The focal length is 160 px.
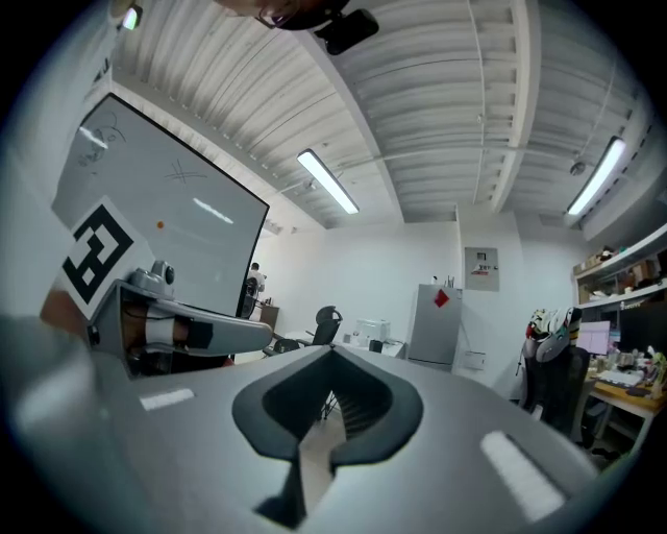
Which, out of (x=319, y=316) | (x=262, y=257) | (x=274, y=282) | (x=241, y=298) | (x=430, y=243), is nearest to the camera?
(x=241, y=298)

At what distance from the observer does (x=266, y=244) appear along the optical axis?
456.4 cm

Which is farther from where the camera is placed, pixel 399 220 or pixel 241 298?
pixel 399 220

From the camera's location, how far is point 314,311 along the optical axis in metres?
3.038

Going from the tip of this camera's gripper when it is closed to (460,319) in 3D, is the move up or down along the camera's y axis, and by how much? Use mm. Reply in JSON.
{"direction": "down", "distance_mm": 517}

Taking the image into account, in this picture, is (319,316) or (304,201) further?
(304,201)

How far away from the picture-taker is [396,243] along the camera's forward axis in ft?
8.642

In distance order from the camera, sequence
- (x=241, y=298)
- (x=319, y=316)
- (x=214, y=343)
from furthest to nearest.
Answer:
(x=319, y=316), (x=241, y=298), (x=214, y=343)

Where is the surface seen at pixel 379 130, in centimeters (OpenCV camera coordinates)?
(48.9, -154.1, 140.6)

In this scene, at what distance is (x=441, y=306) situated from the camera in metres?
1.558

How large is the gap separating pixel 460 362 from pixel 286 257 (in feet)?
13.165

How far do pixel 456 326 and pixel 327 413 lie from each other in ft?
5.393

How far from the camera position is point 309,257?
11.564 feet

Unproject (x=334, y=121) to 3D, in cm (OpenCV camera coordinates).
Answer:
(-2.4, -162.5, 137.4)

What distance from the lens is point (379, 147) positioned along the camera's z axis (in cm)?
149.8

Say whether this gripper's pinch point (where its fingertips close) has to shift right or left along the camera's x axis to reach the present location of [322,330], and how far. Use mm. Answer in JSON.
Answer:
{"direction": "left", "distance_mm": 97}

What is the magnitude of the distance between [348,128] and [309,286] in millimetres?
2775

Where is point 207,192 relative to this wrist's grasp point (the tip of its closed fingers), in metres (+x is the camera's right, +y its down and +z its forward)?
(-0.714, -0.481, 0.588)

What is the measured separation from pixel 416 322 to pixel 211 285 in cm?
188.3

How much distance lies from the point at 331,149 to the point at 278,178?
1.129 m

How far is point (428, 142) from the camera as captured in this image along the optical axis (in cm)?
135.8

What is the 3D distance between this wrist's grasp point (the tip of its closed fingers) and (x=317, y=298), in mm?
3055

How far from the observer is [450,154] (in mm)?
1415

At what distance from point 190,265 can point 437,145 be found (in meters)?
2.478

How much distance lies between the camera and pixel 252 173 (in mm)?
2055

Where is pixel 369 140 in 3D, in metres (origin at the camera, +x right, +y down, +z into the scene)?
(0.342, -1.319, 1.346)

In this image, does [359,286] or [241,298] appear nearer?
[241,298]
